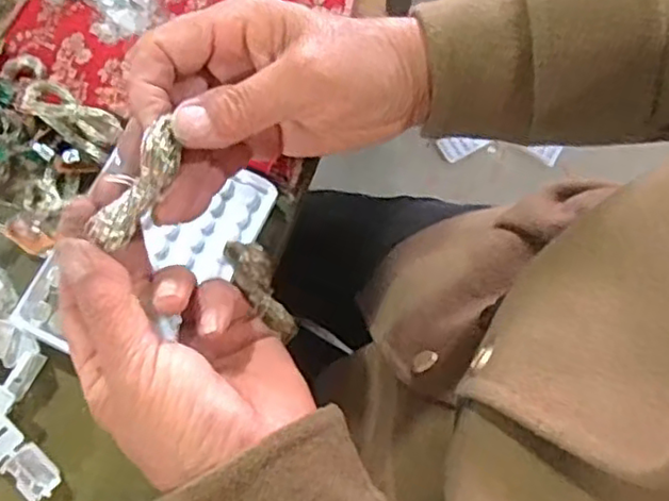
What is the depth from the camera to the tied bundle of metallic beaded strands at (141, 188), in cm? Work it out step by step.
Opposite edges: (172, 115), (91, 242)
Real size parallel to the image plane ≈ 5.8 cm
Apparent size = √((172 − 91)² + (242 − 115)²) = 151 px
Focal length ≈ 700 px
Depth = focal length × real size / apparent size = 700 × 5.8 / 151 = 26.9 cm
